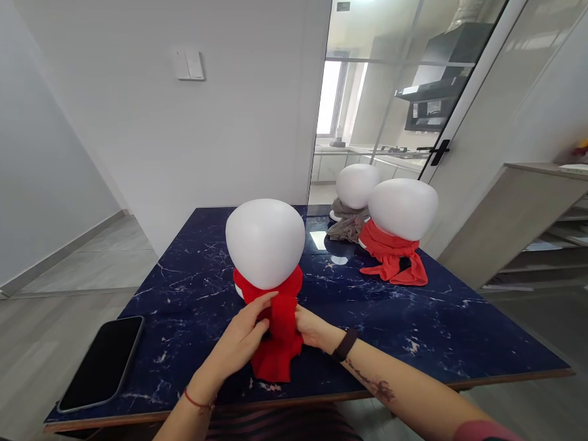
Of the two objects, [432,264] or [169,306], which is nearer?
[169,306]

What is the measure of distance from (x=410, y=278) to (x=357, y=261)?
137 millimetres

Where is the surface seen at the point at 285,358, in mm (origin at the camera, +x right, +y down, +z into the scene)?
(-15, 297, 335)

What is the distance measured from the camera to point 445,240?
138.0 centimetres

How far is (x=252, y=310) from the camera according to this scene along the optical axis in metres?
0.31

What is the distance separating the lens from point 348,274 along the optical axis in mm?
554

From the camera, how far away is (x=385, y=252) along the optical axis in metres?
0.60

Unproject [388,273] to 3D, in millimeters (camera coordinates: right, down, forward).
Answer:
(243, 180, 548)

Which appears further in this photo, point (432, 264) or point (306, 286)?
point (432, 264)

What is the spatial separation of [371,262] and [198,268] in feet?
1.62

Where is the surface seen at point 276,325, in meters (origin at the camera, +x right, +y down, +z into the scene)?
(-0.030, 0.231, 0.340)

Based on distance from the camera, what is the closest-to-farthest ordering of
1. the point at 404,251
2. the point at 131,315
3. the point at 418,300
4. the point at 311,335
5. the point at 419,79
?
the point at 311,335
the point at 131,315
the point at 418,300
the point at 404,251
the point at 419,79

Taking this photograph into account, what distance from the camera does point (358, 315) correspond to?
44.5cm

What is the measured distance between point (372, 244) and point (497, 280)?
152.6cm

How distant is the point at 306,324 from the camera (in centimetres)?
36.0

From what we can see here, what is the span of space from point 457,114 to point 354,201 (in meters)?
0.88

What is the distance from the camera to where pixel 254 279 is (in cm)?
36.9

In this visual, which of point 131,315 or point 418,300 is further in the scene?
point 418,300

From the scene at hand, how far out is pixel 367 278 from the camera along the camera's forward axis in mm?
550

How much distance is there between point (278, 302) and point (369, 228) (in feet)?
1.36

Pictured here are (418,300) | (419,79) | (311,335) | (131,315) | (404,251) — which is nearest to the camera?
(311,335)

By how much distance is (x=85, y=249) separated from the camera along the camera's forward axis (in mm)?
1723

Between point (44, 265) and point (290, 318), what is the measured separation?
2.44 metres
